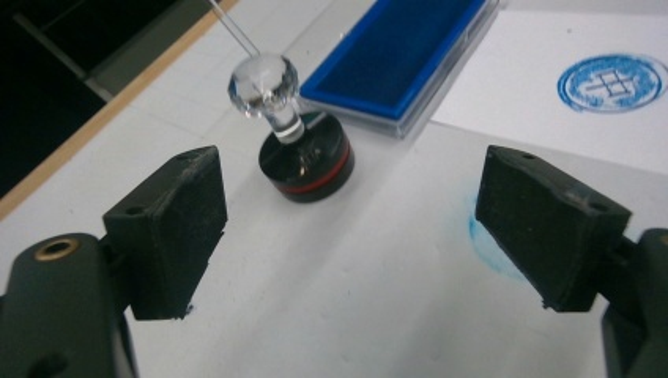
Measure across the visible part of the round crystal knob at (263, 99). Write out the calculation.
Physical size ≈ 2.8 cm
Edge pixels: (233, 103), (293, 96)
Size in the image = √((293 - 233)² + (103 - 96)²) = 60 px
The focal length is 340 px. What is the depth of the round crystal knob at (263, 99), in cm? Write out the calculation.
Depth = focal length · physical size / size in the image = 340 · 2.8 / 60 = 15.9 cm
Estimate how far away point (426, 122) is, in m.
0.205
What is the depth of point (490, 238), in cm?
15.4
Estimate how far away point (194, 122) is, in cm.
30.1
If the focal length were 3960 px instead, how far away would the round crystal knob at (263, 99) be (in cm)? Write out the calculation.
Depth = focal length · physical size / size in the image = 3960 · 2.8 / 60 = 184.8 cm
